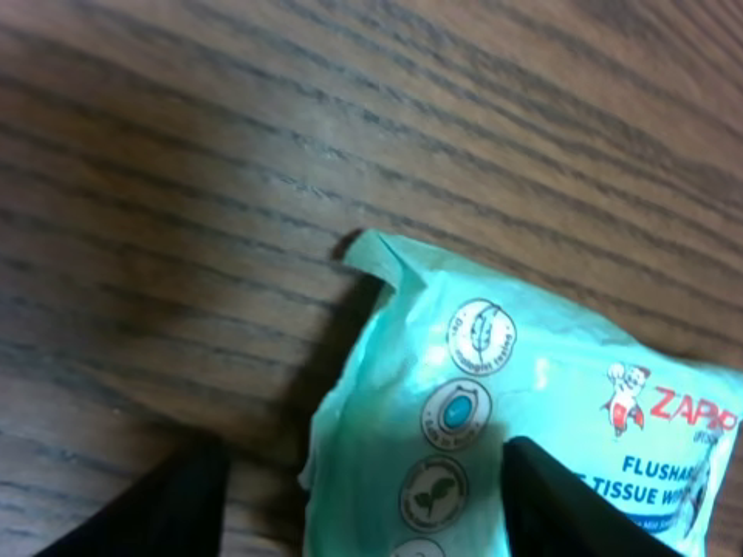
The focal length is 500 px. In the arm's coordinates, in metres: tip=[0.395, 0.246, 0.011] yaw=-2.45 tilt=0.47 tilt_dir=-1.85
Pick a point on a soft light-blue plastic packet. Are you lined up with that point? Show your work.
Soft light-blue plastic packet: pixel (488, 362)
Where the gripper would land: (373, 460)
Error right in the image ≈ 0.021 m
Error up in the image ≈ 0.019 m
Image right, in the arm's axes = (cos(yaw), sin(yaw)) = (cos(-2.45), sin(-2.45)) = (-0.770, -0.638)
Image up, in the arm's axes = (-sin(yaw), cos(yaw)) = (0.638, -0.770)
Move = error right × image right + error up × image up = 0.021 × (-0.770, -0.638) + 0.019 × (0.638, -0.770) = (-0.004, -0.028) m
New position = tip + move = (0.395, 0.246) + (-0.004, -0.028) = (0.391, 0.218) m
Length of the move = √((-0.004)² + (-0.028)²) = 0.028 m
Lined up (within 0.02 m)? 0.028 ≥ 0.02, so no
